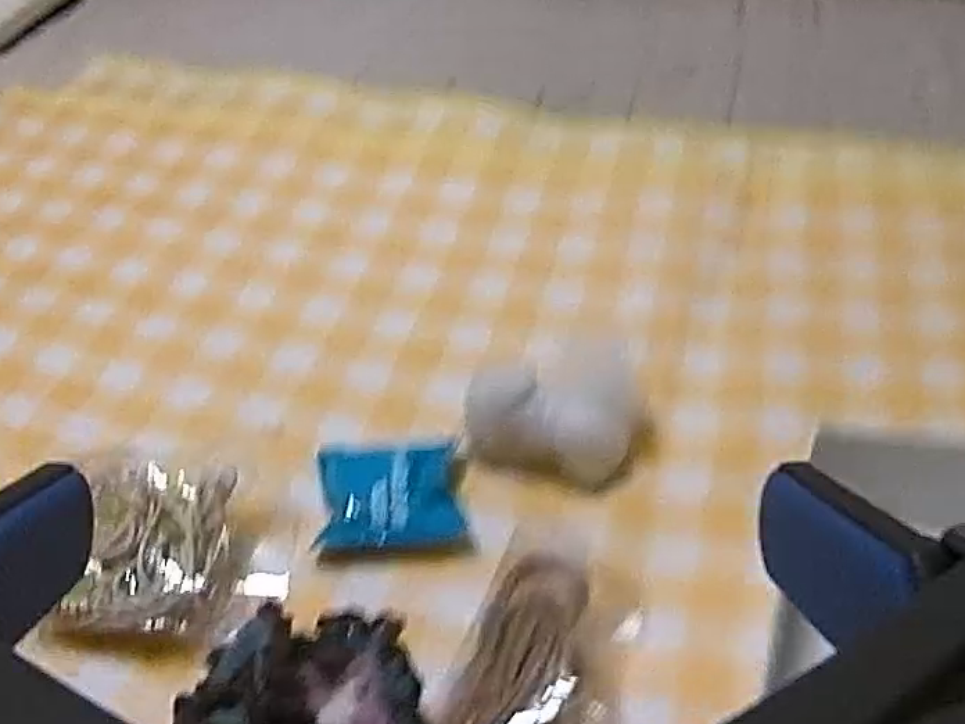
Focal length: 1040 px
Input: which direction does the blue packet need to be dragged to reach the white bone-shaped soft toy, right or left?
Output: Right.
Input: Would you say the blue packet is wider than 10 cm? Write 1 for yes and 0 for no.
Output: 0
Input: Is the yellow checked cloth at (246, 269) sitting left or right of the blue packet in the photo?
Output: Left.
